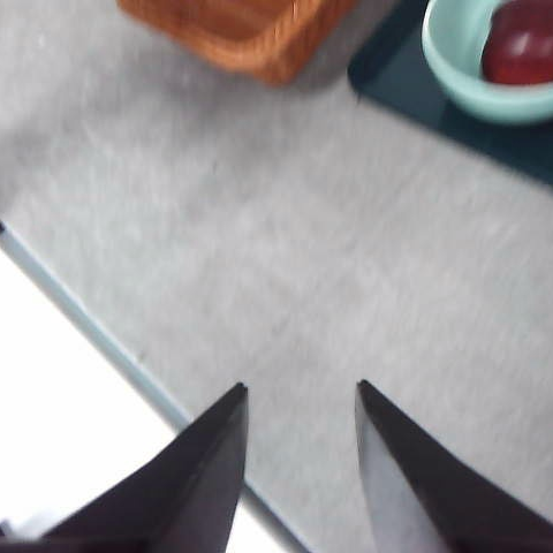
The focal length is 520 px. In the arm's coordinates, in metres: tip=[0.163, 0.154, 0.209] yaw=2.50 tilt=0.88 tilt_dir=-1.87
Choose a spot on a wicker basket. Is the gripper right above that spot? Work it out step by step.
Wicker basket: pixel (265, 39)
Where the gripper would land: (425, 469)
Error right in the picture ≈ -0.071 m
Error up in the picture ≈ 0.271 m
Picture right, in the arm's axes = (cos(yaw), sin(yaw)) = (cos(2.50), sin(2.50)) = (-0.801, 0.598)
Picture up, in the arm's axes = (-sin(yaw), cos(yaw)) = (-0.598, -0.801)
Move = error right * picture right + error up * picture up = -0.071 * (-0.801, 0.598) + 0.271 * (-0.598, -0.801) = (-0.105, -0.260) m
Target = tip + move = (0.163, 0.154) + (-0.105, -0.260) = (0.058, -0.106) m
Length of the move = sqrt((-0.105)^2 + (-0.260)^2) = 0.280 m
Lined up (within 0.02 m)? 0.280 >= 0.02, so no
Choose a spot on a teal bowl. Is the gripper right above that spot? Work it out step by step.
Teal bowl: pixel (455, 31)
Where the gripper would land: (425, 469)
Error right in the picture ≈ 0.050 m
Error up in the picture ≈ 0.272 m
Picture right, in the arm's axes = (cos(yaw), sin(yaw)) = (cos(2.50), sin(2.50)) = (-0.801, 0.598)
Picture up, in the arm's axes = (-sin(yaw), cos(yaw)) = (-0.598, -0.801)
Move = error right * picture right + error up * picture up = 0.050 * (-0.801, 0.598) + 0.272 * (-0.598, -0.801) = (-0.203, -0.188) m
Target = tip + move = (0.163, 0.154) + (-0.203, -0.188) = (-0.040, -0.034) m
Length of the move = sqrt((-0.203)^2 + (-0.188)^2) = 0.277 m
Lined up (within 0.02 m)? 0.277 >= 0.02, so no
